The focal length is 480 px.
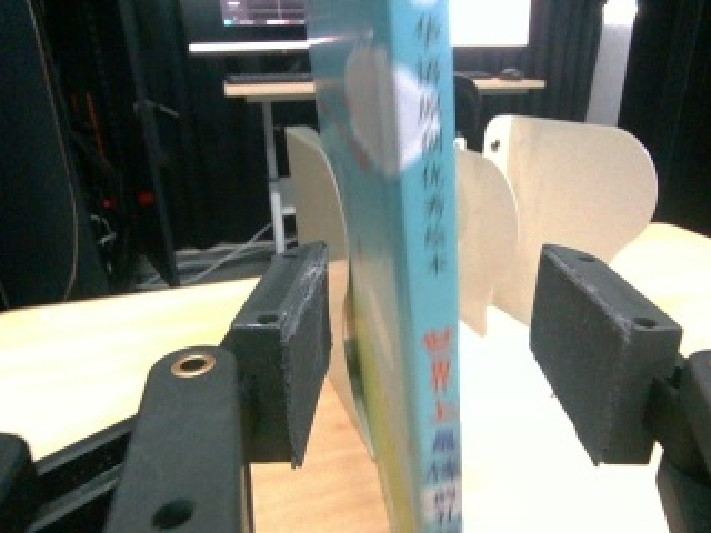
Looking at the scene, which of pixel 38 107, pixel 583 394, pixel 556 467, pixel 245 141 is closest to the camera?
pixel 583 394

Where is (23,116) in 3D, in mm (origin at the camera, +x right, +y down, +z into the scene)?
(-773, -350, 1177)

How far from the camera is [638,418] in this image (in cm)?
7.6

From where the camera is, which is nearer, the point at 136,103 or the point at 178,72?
the point at 136,103

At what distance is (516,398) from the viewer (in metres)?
0.321

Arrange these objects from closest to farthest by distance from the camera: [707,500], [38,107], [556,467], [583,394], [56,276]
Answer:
[707,500], [583,394], [556,467], [38,107], [56,276]

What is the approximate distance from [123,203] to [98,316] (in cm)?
159.2

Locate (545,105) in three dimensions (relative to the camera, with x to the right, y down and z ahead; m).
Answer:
(0.875, -0.740, 2.156)

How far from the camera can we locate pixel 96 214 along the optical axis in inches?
69.21

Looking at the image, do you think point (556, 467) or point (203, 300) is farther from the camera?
point (203, 300)

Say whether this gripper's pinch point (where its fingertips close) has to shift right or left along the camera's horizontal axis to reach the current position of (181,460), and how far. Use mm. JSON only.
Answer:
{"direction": "left", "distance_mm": 36}

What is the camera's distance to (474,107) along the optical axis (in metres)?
1.290

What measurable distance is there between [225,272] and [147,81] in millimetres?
779

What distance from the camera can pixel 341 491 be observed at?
0.259 m

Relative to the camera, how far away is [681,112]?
3.995 feet

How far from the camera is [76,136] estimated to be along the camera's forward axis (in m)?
1.774

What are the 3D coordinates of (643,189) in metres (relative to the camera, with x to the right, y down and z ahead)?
(0.176, -0.047, 0.282)

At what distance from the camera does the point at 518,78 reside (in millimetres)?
1624

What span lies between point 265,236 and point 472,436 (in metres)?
2.005

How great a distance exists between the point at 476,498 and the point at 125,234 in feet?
6.054

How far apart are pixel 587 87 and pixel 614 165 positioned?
2.252 m

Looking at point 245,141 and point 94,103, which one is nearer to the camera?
point 94,103

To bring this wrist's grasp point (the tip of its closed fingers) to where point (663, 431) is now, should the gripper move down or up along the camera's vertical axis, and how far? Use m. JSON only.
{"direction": "down", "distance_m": 0.018}

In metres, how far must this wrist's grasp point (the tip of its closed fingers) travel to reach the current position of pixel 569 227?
0.268

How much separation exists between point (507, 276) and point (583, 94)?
2177mm

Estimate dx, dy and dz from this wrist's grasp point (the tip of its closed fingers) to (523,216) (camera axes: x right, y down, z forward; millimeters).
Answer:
(119, -48, 269)

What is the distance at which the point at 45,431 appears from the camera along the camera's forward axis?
1.036ft
